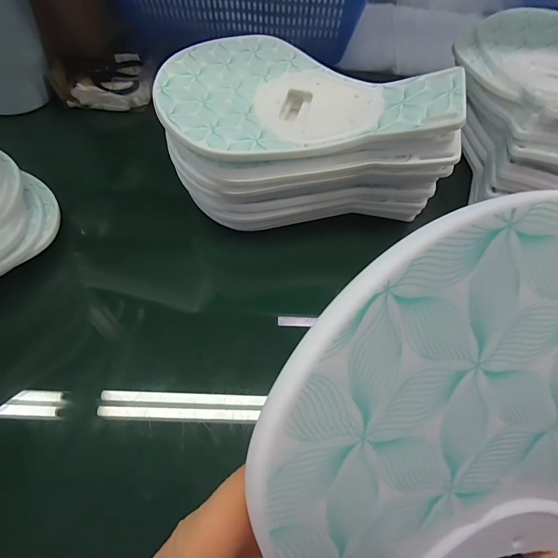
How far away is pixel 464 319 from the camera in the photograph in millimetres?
91

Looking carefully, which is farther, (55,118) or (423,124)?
(55,118)

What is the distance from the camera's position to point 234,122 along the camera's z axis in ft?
0.966

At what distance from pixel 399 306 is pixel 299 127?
259 millimetres

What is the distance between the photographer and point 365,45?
1.926ft

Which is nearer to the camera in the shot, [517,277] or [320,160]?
[517,277]

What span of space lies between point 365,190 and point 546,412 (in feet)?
0.924

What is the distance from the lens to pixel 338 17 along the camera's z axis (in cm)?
48.3

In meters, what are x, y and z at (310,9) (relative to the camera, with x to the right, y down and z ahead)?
(0.043, -0.365, 0.480)

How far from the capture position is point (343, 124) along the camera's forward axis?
302mm

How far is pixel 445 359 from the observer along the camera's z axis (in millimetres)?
91

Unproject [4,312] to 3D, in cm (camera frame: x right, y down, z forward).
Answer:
(-28.1, 3.5, 36.2)

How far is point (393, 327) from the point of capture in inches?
3.34

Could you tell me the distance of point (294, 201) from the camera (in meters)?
0.353

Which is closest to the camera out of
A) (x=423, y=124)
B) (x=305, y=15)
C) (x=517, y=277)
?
(x=517, y=277)

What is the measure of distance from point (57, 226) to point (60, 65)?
0.257 metres

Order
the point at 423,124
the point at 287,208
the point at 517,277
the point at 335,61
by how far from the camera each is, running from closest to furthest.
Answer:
the point at 517,277 < the point at 423,124 < the point at 287,208 < the point at 335,61

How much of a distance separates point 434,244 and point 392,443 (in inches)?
2.04

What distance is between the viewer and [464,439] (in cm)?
9.8

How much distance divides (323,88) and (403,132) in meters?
0.101

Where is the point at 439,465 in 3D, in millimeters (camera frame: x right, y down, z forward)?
(44, 52, 97)

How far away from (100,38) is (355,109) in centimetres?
46.7

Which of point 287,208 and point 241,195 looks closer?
point 241,195
